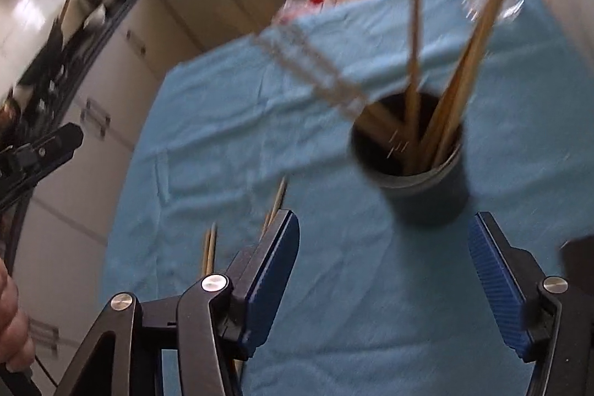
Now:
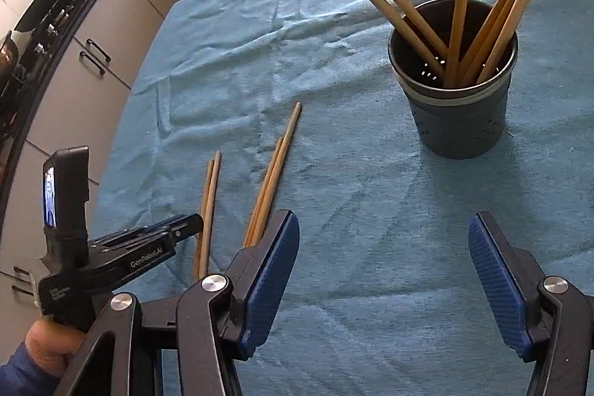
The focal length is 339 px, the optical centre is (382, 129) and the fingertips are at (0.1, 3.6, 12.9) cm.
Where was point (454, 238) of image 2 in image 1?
[422, 300]
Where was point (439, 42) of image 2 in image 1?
[398, 128]
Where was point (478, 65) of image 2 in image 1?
[433, 149]
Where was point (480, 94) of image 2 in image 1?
[435, 178]
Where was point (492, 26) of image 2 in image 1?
[442, 114]
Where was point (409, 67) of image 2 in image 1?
[370, 157]
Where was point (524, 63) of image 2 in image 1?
[488, 130]
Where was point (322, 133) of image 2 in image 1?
[306, 207]
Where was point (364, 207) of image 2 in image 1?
[344, 274]
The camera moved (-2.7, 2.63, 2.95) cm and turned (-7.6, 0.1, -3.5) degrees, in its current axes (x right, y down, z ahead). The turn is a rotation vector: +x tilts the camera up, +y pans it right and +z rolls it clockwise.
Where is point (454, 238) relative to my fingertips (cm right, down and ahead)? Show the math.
Match in image 1: (422, 300)
Lens distortion: noticeable, but triangulation still works here
Without the rotation = (422, 300) rotated by (7.6, -0.1, 3.5) degrees = (411, 249)
Disparity in x = 411 - 454 = -43 px
Pixels from centre = 411 - 382 = 29 px
Depth = (focal length · move right - pixels from centre · move ahead) / disparity = (339 · (-2.7) - 29 · 2.95) / (-43) = (-915.3 - 85.55) / (-43) = -1000.85 / (-43) = 23.3 cm
Right of the camera ≈ 5.3 cm
Down from the camera ≈ 7.9 cm
From the fingertips = (right, down, depth) - fingertips = (5.3, 7.9, 23.3) - (0.1, 3.6, 12.9) = (5.2, 4.3, 10.4) cm
Would closing now pinch that exact spot? no
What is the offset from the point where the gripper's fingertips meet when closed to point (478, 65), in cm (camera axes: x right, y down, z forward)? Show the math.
Match in image 1: (433, 149)
Lens distortion: too large to triangulate
Depth ≈ 21.7 cm
Right of the camera ≈ 6.4 cm
Down from the camera ≈ -4.3 cm
From the fingertips = (right, down, depth) - fingertips = (6.4, -4.3, 21.7) - (0.1, 3.6, 12.9) = (6.3, -7.9, 8.8) cm
Would closing now pinch that exact spot? no
